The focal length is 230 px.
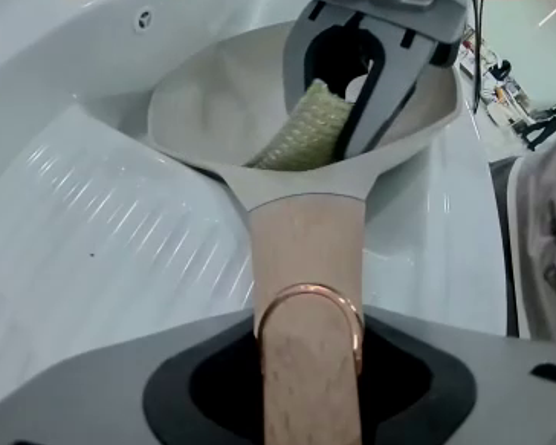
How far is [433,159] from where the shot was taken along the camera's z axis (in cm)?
15.5

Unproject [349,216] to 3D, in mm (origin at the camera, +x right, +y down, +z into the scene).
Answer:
(33, -3, 104)

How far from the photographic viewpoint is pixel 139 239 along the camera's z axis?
116mm

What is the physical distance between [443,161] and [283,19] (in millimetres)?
342

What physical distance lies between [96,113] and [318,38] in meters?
0.197

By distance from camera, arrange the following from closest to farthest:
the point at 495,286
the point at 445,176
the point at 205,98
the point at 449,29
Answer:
the point at 449,29 → the point at 495,286 → the point at 445,176 → the point at 205,98

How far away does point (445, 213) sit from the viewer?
13.6cm

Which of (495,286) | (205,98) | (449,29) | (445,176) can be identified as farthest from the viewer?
(205,98)

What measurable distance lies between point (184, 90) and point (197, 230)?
211 mm

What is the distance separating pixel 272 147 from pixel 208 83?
0.709ft

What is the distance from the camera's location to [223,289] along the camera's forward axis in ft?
0.369

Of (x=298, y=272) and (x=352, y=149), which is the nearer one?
(x=298, y=272)

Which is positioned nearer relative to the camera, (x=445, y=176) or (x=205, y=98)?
(x=445, y=176)

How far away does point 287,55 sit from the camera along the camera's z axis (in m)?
0.141

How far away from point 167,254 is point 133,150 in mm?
75

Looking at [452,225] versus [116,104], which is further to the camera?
[116,104]

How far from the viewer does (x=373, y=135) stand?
12.8 centimetres

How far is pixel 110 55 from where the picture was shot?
0.490 feet

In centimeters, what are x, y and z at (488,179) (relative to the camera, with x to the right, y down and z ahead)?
(18.5, -3.4, 15.4)

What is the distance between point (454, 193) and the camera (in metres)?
0.144

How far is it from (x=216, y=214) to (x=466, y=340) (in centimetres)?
16.8

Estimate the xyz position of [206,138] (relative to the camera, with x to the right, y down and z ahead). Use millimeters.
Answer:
(-83, -94, 251)

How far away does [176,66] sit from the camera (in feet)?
0.762
